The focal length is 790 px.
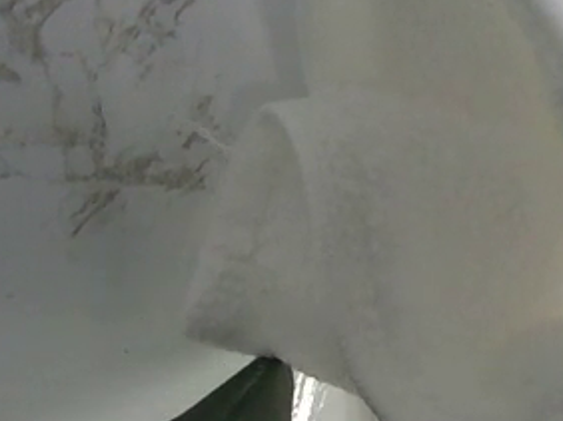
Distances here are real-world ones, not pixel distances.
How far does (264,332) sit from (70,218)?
4.1 centimetres

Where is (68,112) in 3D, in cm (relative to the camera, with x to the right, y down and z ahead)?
(-3.3, -1.5, 13.5)

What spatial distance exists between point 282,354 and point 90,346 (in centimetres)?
3.5

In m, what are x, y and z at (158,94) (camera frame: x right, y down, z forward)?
(-0.020, -0.019, 0.141)

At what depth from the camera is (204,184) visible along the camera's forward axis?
14.9cm

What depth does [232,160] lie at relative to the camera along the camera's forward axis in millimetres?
150

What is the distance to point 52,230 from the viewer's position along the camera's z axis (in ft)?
0.454

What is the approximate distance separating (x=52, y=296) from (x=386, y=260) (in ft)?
0.189

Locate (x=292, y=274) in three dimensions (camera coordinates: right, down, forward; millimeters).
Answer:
(2, 12, 151)

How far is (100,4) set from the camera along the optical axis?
0.438 feet

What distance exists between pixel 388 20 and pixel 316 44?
0.014 metres

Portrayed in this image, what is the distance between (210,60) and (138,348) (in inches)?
2.13

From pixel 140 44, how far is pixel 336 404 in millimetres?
89

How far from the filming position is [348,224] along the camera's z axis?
0.473 ft

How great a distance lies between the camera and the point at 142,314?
149 millimetres

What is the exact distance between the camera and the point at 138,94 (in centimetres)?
14.0

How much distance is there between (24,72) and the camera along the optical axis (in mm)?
131

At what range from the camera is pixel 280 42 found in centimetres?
14.9
